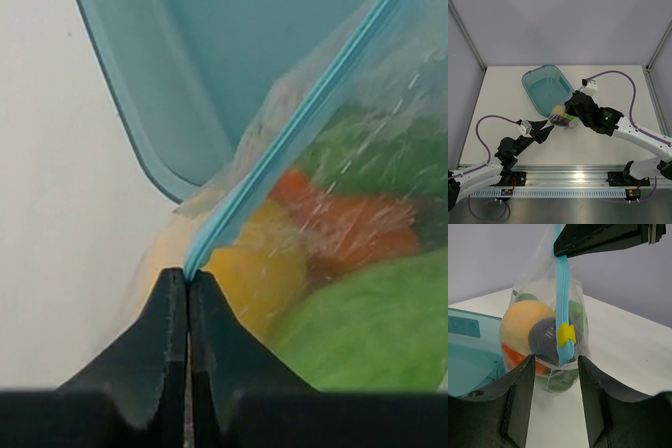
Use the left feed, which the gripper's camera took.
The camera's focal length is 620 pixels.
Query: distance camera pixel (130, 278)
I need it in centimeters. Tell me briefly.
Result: Roughly 49.0 cm.
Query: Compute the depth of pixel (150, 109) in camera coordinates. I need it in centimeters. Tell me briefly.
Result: About 42.0 cm.
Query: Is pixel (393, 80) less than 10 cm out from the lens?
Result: No
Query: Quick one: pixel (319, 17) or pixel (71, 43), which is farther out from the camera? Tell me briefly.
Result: Pixel (71, 43), by depth.
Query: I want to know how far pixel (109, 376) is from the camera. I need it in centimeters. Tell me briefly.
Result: That's 8.5 cm.
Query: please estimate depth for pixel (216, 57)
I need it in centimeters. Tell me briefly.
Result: The camera is 48.1 cm from pixel (216, 57).
